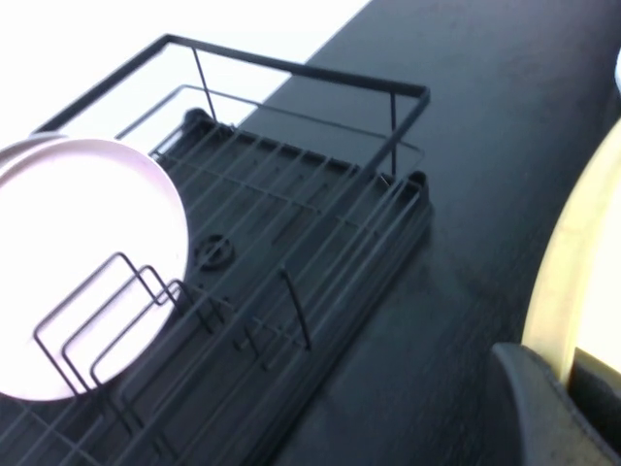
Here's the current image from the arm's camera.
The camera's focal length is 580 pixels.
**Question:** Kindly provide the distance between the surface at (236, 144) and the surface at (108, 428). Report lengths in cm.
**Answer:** Roughly 34.9 cm.

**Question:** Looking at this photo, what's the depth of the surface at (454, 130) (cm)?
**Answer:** Roughly 64.0 cm.

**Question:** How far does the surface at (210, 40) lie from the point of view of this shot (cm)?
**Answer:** Roughly 67.4 cm.

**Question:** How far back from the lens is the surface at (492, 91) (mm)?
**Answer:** Roughly 677 mm.

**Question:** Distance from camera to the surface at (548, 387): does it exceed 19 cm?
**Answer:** No.

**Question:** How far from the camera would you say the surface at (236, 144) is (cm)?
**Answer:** Roughly 67.2 cm.

